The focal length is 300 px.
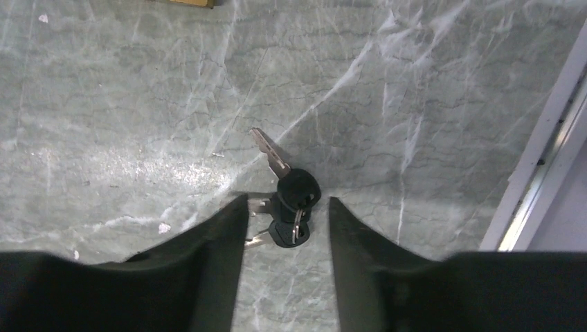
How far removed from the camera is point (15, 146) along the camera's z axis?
188 mm

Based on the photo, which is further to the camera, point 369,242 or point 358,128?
point 358,128

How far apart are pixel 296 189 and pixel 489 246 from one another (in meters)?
0.12

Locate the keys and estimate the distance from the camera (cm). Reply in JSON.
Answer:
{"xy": [296, 194], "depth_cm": 16.8}

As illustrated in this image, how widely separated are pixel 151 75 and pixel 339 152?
0.11 meters

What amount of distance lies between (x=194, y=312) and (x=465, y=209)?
15.7cm

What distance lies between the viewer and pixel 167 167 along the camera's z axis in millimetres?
182

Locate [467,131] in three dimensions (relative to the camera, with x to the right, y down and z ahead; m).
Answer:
(0.089, -0.017, 0.157)

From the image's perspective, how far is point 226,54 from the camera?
6.16 inches

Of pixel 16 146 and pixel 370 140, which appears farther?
pixel 16 146

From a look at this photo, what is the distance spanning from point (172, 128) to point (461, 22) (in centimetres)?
16.1

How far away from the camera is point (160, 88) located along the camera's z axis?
0.17 m

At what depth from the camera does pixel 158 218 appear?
195 millimetres

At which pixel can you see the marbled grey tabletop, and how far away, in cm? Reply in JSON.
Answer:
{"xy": [124, 104], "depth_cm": 17.1}

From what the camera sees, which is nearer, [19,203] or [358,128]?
[358,128]

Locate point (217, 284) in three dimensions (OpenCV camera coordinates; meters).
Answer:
(-0.025, 0.037, 0.093)

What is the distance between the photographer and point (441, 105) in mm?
154

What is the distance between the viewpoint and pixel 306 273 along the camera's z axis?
0.649ft

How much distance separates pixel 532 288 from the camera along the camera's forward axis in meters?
0.03
